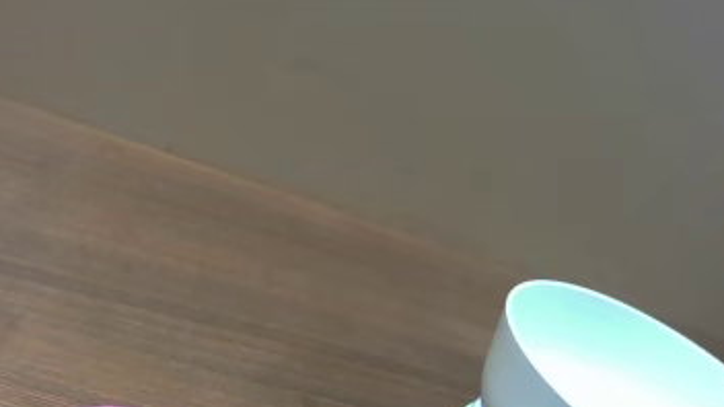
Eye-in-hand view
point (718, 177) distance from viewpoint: 67.4 cm
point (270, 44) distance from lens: 57.4 cm
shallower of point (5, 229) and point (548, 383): Point (548, 383)
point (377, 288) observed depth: 53.3 cm
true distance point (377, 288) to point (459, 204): 16.3 cm
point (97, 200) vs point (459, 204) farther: Point (459, 204)
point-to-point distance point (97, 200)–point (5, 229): 8.3 cm
